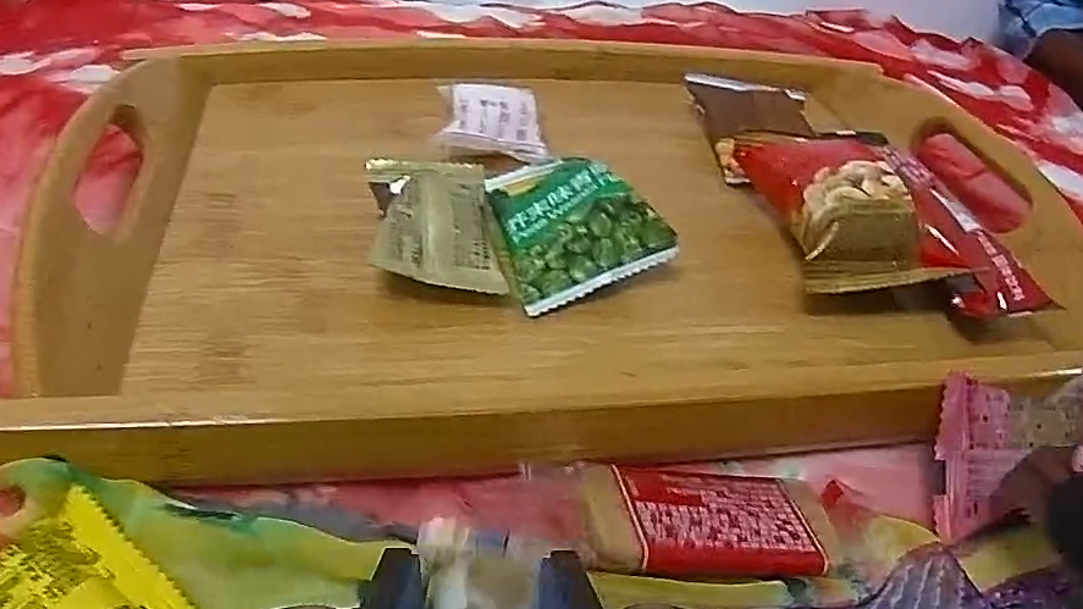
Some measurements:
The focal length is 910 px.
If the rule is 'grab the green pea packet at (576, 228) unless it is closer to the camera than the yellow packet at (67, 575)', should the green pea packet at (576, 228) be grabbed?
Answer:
yes
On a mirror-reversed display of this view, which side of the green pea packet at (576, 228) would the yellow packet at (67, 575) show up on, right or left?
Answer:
right
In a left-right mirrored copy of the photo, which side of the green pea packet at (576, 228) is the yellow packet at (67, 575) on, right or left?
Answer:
right
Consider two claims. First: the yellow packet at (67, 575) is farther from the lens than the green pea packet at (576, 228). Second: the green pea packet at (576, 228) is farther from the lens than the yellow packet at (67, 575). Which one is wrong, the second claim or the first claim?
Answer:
the first claim
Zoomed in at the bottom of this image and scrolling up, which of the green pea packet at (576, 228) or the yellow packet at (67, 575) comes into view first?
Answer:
the yellow packet
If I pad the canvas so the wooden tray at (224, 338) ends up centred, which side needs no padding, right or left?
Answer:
right
